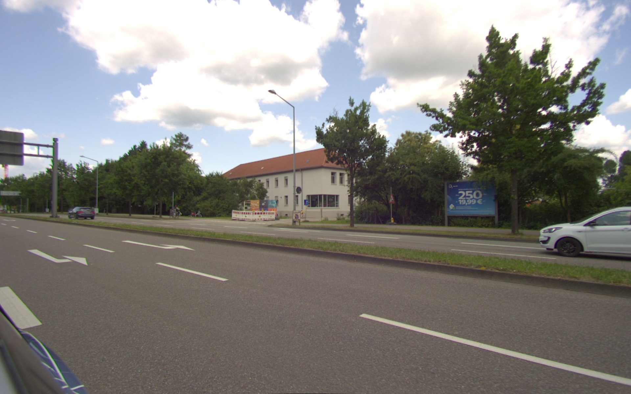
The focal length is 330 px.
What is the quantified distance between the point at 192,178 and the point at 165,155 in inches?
566

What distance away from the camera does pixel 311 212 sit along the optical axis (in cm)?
5557

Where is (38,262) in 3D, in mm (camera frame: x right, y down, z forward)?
(-6972, 1664, 8391)

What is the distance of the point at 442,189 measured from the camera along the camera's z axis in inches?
1082

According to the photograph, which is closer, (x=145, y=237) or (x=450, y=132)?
(x=145, y=237)

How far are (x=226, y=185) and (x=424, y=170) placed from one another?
3369cm

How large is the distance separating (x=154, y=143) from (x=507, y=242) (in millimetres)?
41383

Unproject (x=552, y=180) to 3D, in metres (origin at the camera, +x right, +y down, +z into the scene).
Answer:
(15.96, -1.00, 21.60)

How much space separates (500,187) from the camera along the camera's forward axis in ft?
76.9

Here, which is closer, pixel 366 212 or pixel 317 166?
pixel 366 212

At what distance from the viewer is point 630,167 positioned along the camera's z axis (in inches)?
1034

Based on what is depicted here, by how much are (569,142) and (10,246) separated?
24432 mm

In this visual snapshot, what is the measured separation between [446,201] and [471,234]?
10713 mm

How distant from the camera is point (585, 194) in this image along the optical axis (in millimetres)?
20521

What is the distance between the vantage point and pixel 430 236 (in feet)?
55.8

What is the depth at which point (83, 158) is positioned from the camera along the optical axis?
57829mm

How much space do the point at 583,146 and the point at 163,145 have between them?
41981mm

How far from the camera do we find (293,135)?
26.9 m

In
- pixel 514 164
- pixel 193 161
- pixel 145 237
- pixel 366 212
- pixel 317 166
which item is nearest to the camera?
pixel 145 237

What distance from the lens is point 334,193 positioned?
183 ft

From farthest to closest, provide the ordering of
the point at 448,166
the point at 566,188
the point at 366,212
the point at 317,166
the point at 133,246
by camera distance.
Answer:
the point at 317,166, the point at 366,212, the point at 448,166, the point at 566,188, the point at 133,246

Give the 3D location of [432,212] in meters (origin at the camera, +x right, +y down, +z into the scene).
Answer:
(10.91, 1.46, 29.27)

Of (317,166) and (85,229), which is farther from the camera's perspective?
(317,166)
